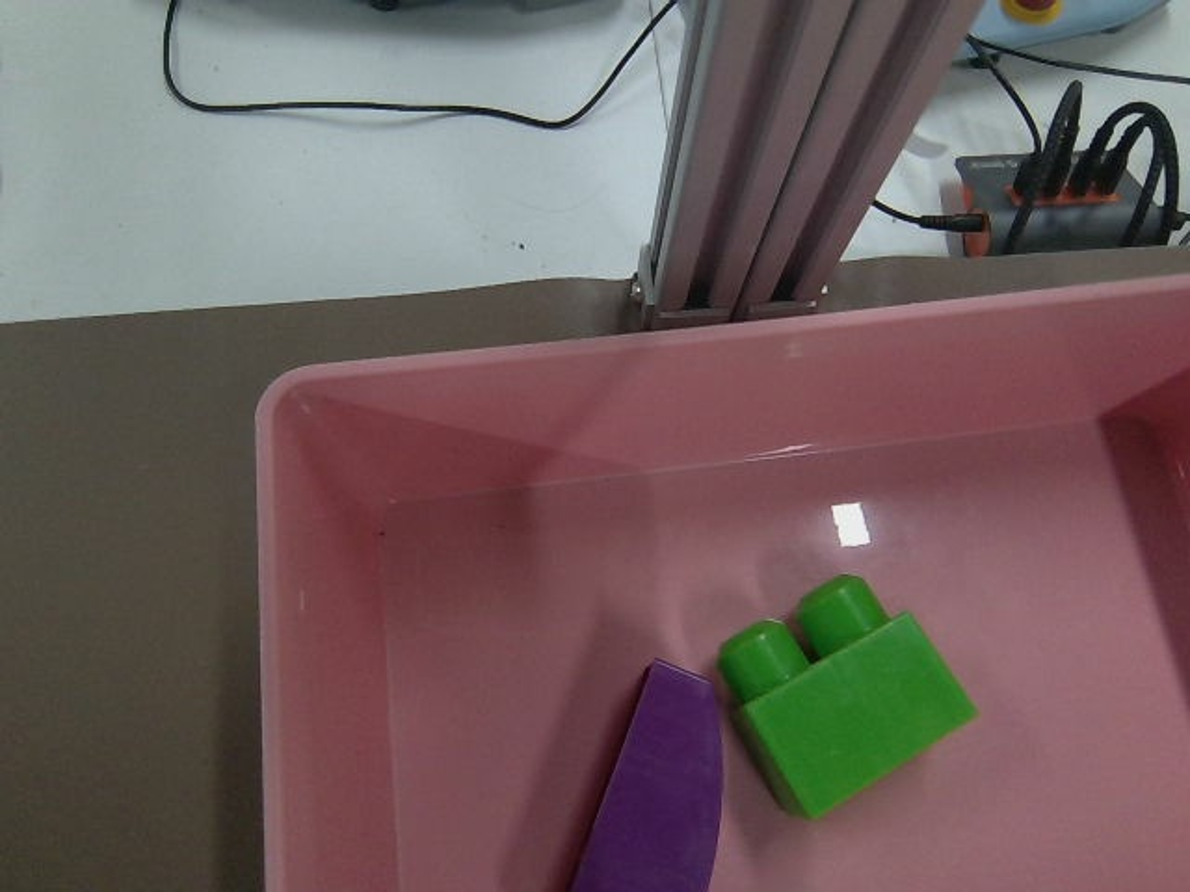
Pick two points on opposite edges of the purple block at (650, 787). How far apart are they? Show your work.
Physical size ≈ 3.5 cm
Endpoints: (611, 774), (721, 813)
Apparent size = √((721 - 611)² + (813 - 774)²) = 117 px
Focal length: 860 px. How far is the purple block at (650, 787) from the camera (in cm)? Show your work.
Distance from the camera = focal length · physical size / apparent size = 860 · 3.5 / 117 = 25.7 cm
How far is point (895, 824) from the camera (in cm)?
29.0
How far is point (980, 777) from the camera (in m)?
0.296
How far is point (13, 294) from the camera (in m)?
0.462
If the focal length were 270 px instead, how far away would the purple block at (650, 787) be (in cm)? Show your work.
Distance from the camera = focal length · physical size / apparent size = 270 · 3.5 / 117 = 8.1 cm
